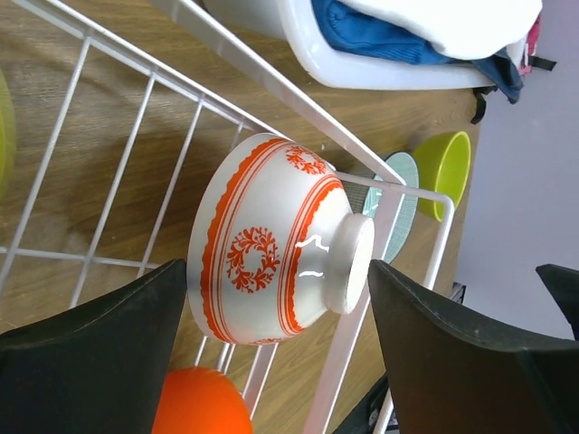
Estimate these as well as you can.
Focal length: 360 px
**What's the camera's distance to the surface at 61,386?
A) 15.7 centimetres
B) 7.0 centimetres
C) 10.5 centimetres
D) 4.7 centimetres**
B) 7.0 centimetres

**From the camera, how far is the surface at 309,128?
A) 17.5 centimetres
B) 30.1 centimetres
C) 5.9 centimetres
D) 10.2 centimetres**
B) 30.1 centimetres

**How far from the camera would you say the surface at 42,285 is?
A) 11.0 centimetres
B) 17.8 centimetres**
B) 17.8 centimetres

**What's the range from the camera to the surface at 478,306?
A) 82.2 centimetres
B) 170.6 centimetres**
A) 82.2 centimetres

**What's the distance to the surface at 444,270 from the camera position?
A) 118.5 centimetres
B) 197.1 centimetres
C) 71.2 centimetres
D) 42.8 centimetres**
C) 71.2 centimetres

